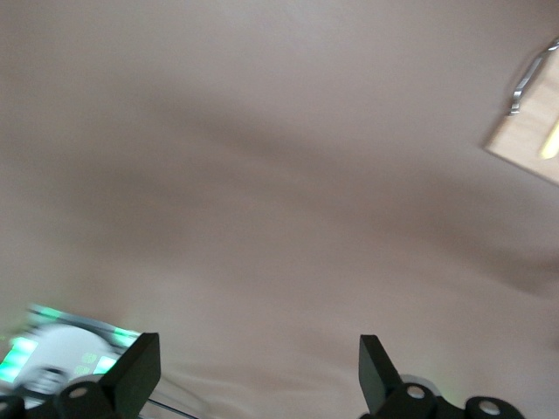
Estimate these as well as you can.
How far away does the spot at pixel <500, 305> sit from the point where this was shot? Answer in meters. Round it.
0.72m.
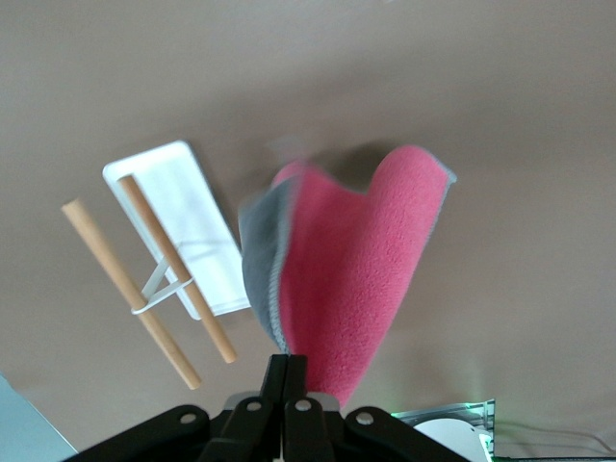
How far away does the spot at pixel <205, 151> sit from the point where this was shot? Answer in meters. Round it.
0.42m.
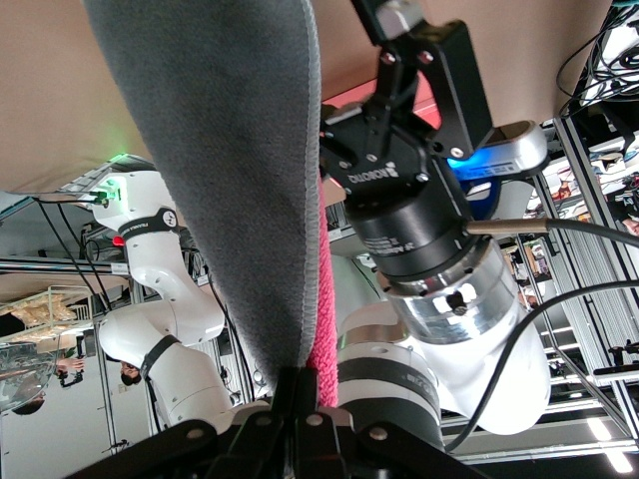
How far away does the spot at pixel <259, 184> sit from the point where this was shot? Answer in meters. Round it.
0.16m.
